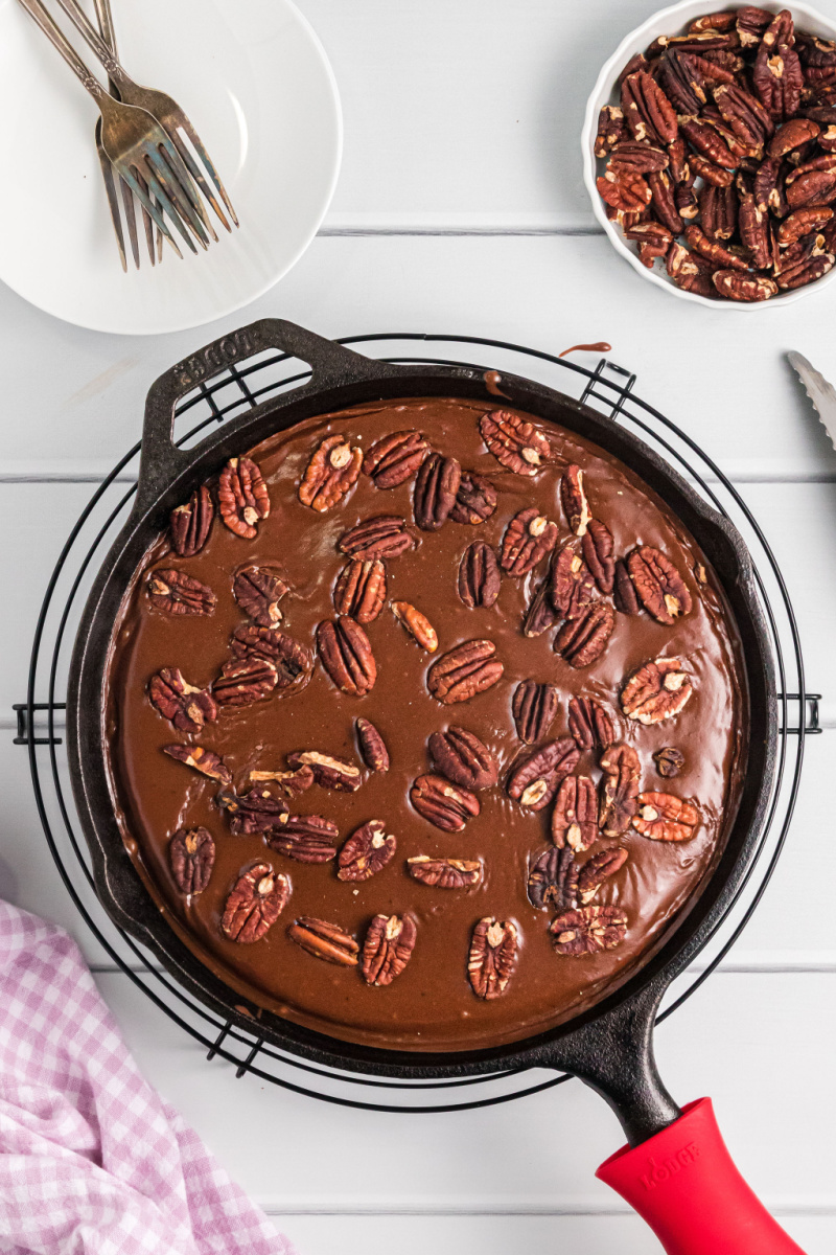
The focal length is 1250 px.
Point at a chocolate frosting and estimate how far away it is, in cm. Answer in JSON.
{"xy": [407, 734], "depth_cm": 52.9}
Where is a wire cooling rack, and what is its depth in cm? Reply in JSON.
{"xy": [96, 546], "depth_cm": 57.7}
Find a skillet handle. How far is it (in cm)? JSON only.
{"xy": [222, 359], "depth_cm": 51.1}
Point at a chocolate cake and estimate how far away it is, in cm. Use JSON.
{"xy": [425, 723], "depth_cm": 52.9}
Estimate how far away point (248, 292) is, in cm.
57.2
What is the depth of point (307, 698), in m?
0.53
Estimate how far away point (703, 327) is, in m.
0.60
